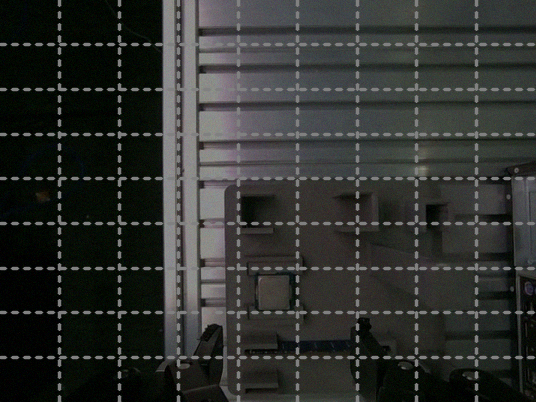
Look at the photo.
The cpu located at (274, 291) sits 317 mm from the camera.
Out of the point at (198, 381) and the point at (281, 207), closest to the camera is the point at (198, 381).
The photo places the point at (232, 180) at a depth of 343 mm.
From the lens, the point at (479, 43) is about 346 mm away.
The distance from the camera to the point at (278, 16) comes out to 347 mm.
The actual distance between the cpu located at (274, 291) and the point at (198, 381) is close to 223 mm.
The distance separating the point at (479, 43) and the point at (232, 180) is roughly 298 mm.
